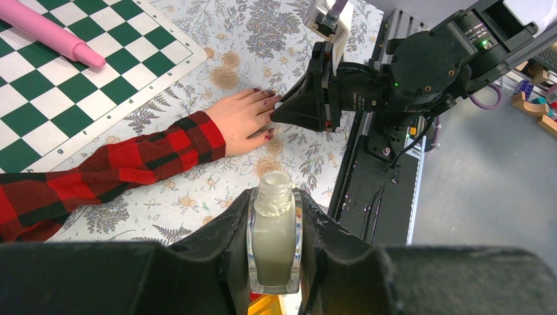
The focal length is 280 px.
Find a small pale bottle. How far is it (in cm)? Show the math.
Position in the image: (275, 207)
Opposite edges: (274, 171), (274, 293)
Apparent size = 293 - 171 = 122 px
Real size ≈ 4.7 cm
Depth = focal length × real size / apparent size = 280 × 4.7 / 122 = 10.8 cm
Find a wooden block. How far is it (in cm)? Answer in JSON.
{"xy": [544, 119], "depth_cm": 65.4}
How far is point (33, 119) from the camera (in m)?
0.364
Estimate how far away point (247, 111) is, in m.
0.415
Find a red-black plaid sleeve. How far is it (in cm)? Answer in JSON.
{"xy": [128, 164], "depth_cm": 33.1}
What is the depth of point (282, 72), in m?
0.509
